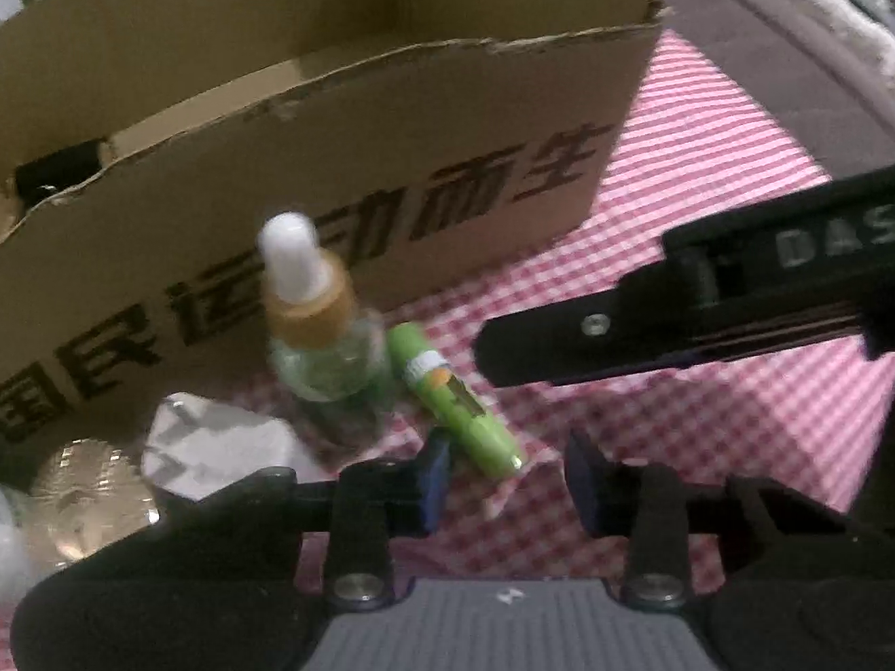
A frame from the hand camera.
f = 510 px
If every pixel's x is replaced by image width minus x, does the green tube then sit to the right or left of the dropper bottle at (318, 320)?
Left.

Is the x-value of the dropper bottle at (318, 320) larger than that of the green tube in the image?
No.

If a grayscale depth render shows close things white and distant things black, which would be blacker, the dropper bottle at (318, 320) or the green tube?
The green tube.

